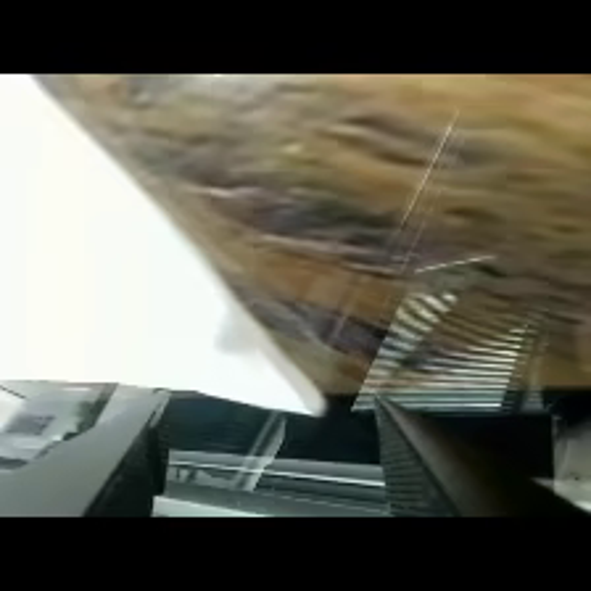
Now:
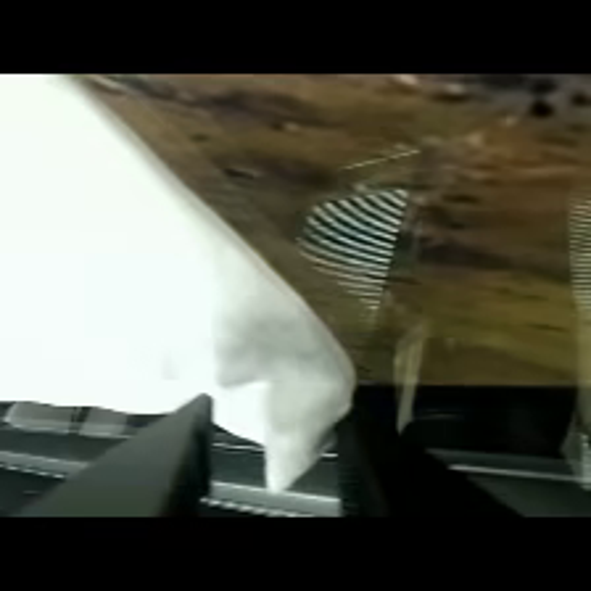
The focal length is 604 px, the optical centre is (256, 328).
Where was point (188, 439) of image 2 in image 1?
on the gripper
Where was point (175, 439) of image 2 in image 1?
on the gripper
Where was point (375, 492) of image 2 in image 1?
on the gripper
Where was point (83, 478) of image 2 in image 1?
on the gripper
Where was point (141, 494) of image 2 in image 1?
on the gripper
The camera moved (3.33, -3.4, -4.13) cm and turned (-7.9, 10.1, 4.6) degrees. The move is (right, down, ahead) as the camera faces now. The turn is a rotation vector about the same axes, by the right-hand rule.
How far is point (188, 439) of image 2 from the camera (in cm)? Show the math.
Same point in image 1: it moves with the camera, so can't triangulate
Depth ≈ 13.3 cm
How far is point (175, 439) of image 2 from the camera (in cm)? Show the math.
Same point in image 1: it moves with the camera, so can't triangulate
Depth ≈ 13.0 cm
